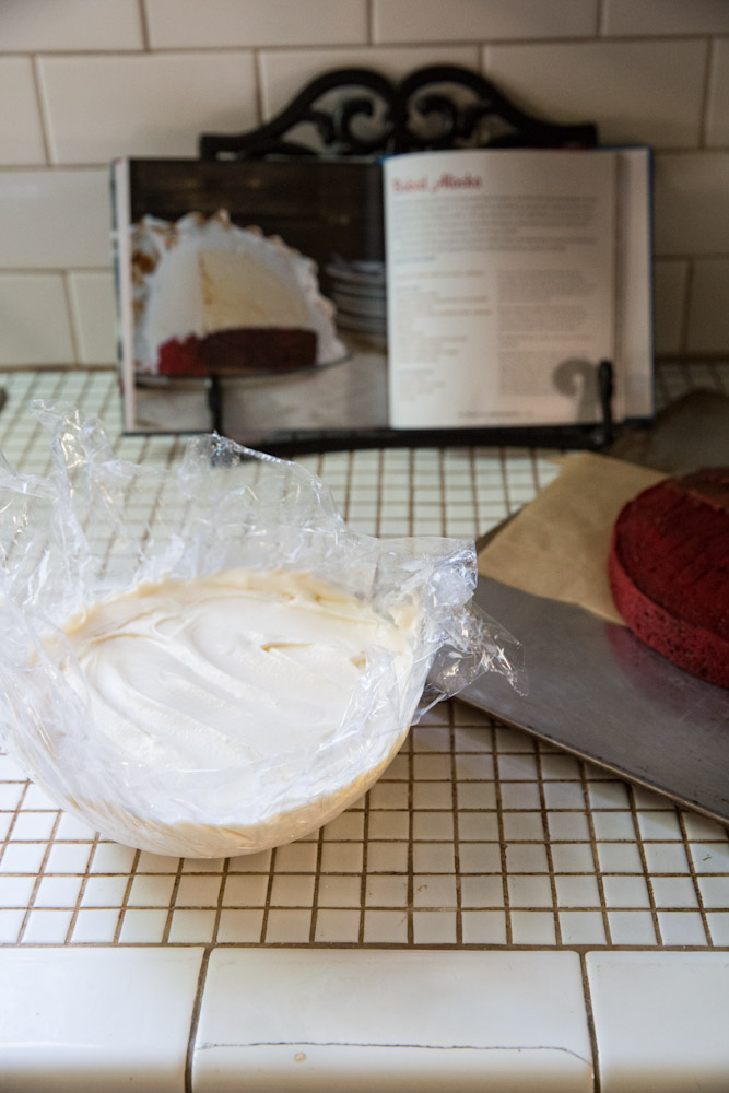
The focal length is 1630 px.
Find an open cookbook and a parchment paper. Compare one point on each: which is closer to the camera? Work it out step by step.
Open cookbook: pixel (383, 296), depth ≈ 125.3 cm
Parchment paper: pixel (568, 533), depth ≈ 113.5 cm
Depths: 113.5 < 125.3
Closer: parchment paper
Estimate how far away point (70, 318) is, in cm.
136.3
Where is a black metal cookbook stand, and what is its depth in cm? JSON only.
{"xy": [379, 133], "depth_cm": 127.6}
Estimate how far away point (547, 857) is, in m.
0.922
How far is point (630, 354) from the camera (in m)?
1.253
